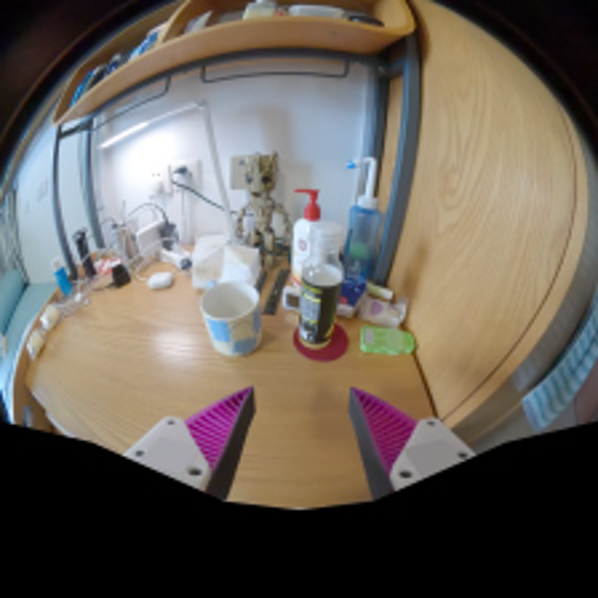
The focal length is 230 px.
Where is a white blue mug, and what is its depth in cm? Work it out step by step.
Position in the image: (230, 311)
Opposite edges: (227, 284), (236, 353)
Size in pixels = sqrt((236 - 227)**2 + (353 - 284)**2) = 70 px
Actual size ~ 9.9 cm
Depth = focal length * actual size / size in pixels = 230 * 9.9 / 70 = 32.5 cm
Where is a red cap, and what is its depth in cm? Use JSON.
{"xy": [313, 209], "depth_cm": 35.9}
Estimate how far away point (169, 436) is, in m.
0.075
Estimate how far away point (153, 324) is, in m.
0.354
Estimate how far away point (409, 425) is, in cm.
9.3
